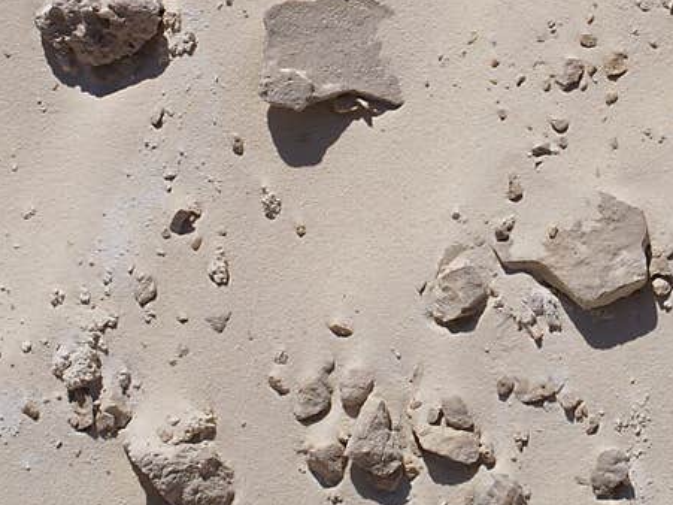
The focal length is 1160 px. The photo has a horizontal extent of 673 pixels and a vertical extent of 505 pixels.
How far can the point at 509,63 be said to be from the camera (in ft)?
8.17

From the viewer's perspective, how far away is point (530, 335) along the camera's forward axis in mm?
2457

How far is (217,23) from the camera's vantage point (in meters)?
2.58

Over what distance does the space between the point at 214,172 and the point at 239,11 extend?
362 mm

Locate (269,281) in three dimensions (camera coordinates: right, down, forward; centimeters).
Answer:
(-14, 6, 255)

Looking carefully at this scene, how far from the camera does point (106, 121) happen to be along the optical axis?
8.64 feet

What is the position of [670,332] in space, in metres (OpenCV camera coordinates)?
(0.71, 0.17, 2.42)

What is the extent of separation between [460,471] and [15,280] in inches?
42.0

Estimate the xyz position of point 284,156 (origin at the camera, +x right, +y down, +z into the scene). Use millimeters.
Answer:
(-113, -212, 2559)

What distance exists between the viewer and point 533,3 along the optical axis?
2496 millimetres

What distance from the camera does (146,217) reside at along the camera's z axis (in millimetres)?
2600

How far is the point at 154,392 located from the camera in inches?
101

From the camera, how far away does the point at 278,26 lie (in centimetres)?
253

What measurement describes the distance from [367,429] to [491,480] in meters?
0.28

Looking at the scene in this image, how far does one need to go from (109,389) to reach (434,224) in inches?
31.1

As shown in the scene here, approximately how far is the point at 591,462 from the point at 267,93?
1047 mm

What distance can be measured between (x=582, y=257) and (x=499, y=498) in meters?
0.53

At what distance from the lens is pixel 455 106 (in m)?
2.51
